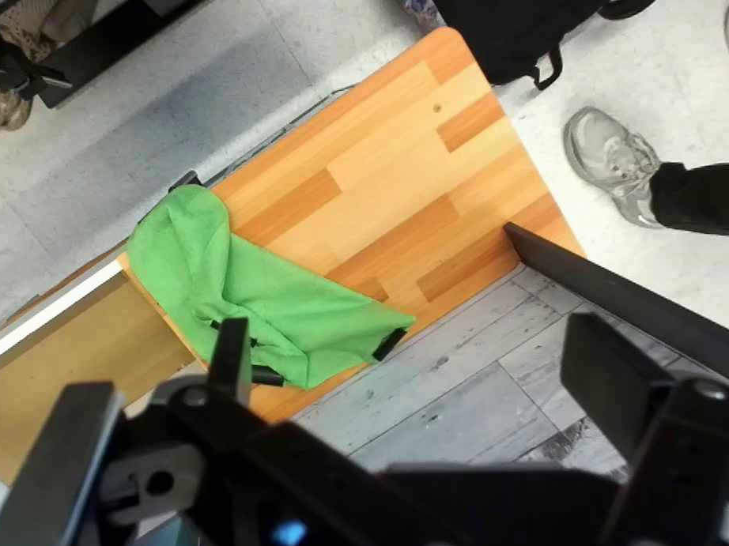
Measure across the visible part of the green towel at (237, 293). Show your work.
Real span ≈ 26.3 cm
Edges: (135, 230), (353, 366)
Span in the image = √((353 - 135)² + (366 - 230)²) = 257 px
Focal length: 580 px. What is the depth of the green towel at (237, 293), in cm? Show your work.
Depth = focal length × real span / span in the image = 580 × 26.3 / 257 = 59.4 cm
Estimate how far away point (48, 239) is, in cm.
114.8
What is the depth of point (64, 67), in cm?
102.7
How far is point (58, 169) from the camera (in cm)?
111.1
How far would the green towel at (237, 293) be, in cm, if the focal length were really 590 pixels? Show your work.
Depth = focal length × real span / span in the image = 590 × 26.3 / 257 = 60.4 cm
